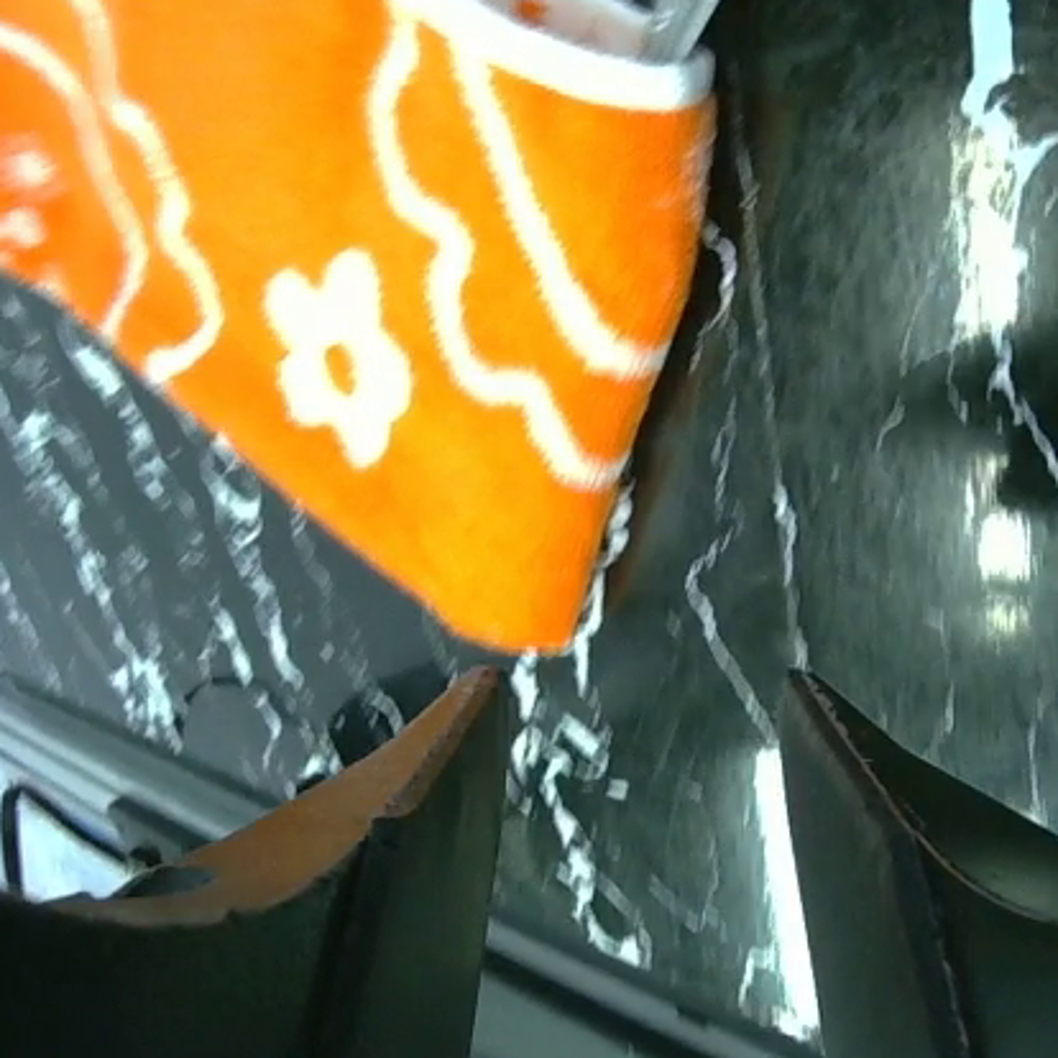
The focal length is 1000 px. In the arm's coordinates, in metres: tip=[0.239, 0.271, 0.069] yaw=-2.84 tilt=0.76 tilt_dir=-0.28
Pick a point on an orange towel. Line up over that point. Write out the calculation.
Orange towel: pixel (369, 195)
Spot straight below the gripper: (835, 554)
Gap right in the image ≈ -0.098 m
Gap up in the image ≈ 0.060 m
Image right, in the arm's axes = (cos(yaw), sin(yaw)) = (cos(-2.84), sin(-2.84)) = (-0.955, -0.297)
Image up, in the arm's axes = (-sin(yaw), cos(yaw)) = (0.297, -0.955)
Move = gap right × image right + gap up × image up = -0.098 × (-0.955, -0.297) + 0.060 × (0.297, -0.955) = (0.111, -0.028) m
Target = tip + move = (0.239, 0.271) + (0.111, -0.028) = (0.350, 0.243) m
Distance to move = √(0.111² + (-0.028)²) = 0.114 m
Already lined up (within 0.02 m)? 0.114 ≥ 0.02, so no
